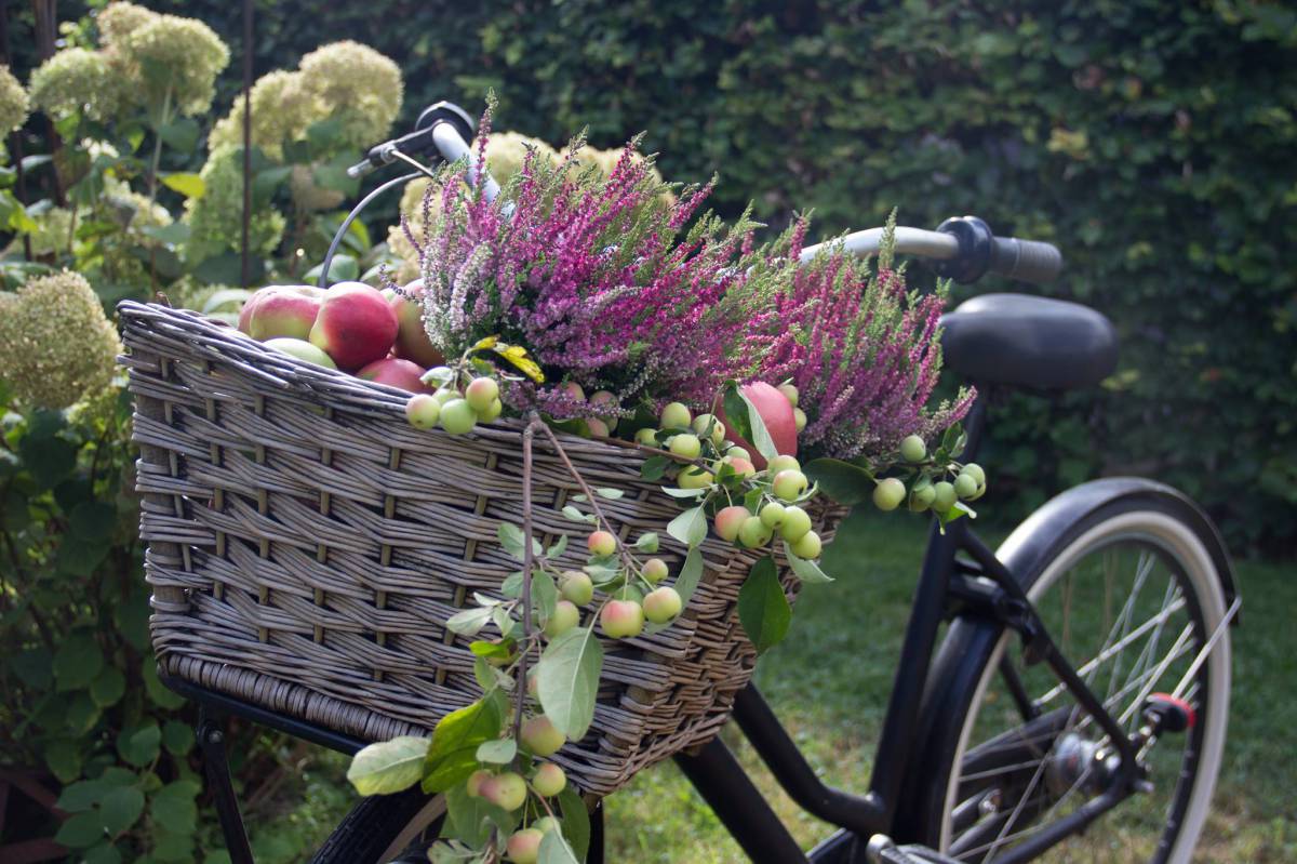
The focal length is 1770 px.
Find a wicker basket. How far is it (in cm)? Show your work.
Pixel: (383, 552)
Edges: (138, 442), (735, 692)
Size in the image = sqrt((735 - 138)**2 + (692 - 442)**2) = 647 px
Actual size ~ 49.2 cm
Depth = focal length * actual size / size in the image = 1770 * 49.2 / 647 = 134.6 cm
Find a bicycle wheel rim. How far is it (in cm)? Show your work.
Pixel: (1208, 675)
Edges: (1084, 859), (1175, 519)
Size in the image = sqrt((1175 - 1084)**2 + (859 - 519)**2) = 352 px
Actual size ~ 45.0 cm
Depth = focal length * actual size / size in the image = 1770 * 45.0 / 352 = 226.3 cm
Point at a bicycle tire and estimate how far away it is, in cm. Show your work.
Pixel: (992, 643)
Edges: (914, 838), (1218, 537)
Size in the image = sqrt((1218 - 914)**2 + (838 - 537)**2) = 428 px
Actual size ~ 50.5 cm
Depth = focal length * actual size / size in the image = 1770 * 50.5 / 428 = 208.8 cm
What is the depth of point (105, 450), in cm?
200.7
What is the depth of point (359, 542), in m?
1.332
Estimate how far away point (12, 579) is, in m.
2.017
